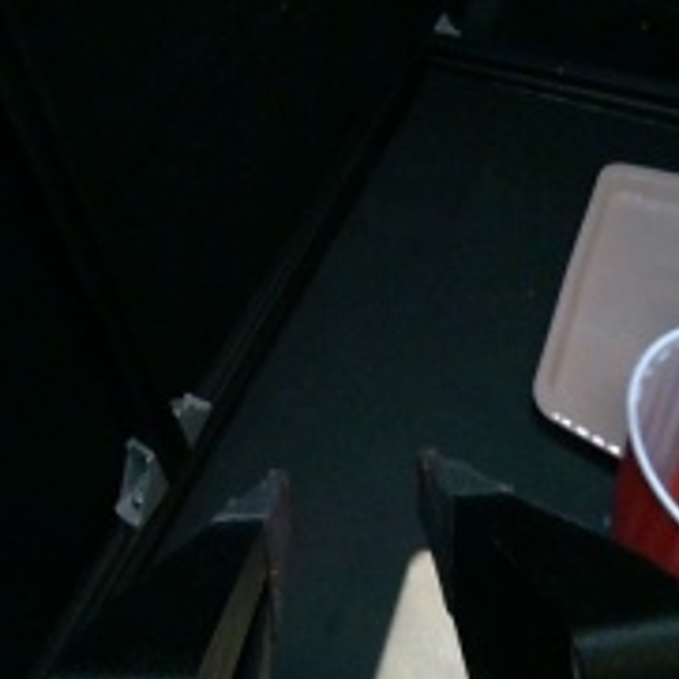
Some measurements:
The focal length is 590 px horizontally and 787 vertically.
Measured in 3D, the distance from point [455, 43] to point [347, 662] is 531mm.
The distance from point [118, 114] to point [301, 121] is 196mm.
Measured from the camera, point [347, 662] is 357mm away.
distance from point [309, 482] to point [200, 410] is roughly 94mm
